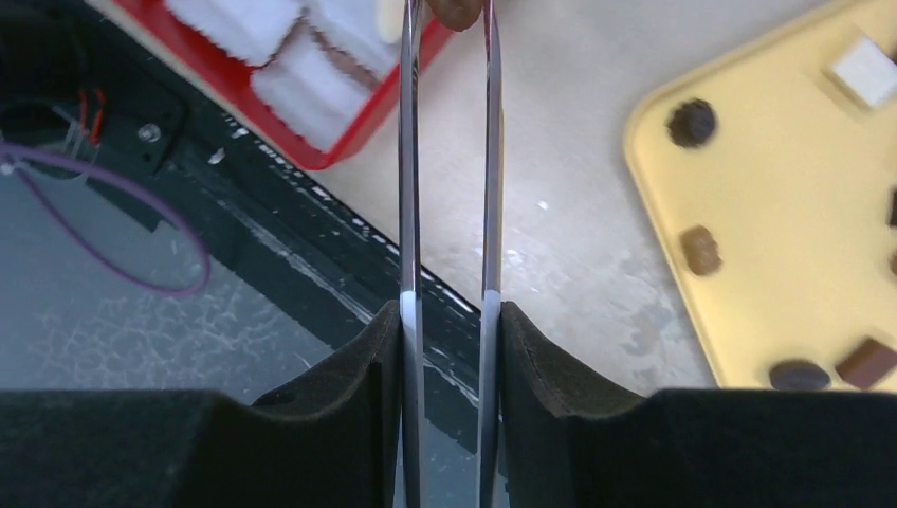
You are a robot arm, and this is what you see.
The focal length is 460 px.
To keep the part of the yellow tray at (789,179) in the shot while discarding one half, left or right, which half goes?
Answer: left
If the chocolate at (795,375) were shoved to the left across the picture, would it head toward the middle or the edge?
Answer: the middle
